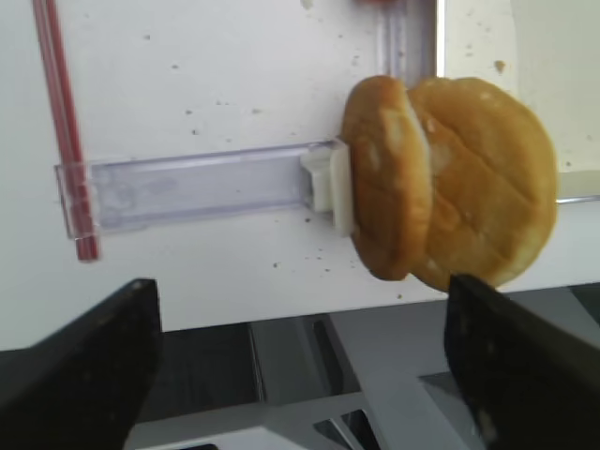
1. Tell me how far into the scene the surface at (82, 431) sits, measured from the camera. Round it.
Estimated at 8 centimetres.
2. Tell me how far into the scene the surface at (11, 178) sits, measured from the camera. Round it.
Estimated at 24 centimetres.
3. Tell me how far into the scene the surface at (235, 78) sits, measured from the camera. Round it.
Estimated at 24 centimetres.
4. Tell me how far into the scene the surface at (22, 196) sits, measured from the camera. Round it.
Estimated at 24 centimetres.
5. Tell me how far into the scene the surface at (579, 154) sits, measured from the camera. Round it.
Estimated at 26 centimetres.
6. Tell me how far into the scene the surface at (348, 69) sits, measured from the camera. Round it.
Estimated at 24 centimetres.
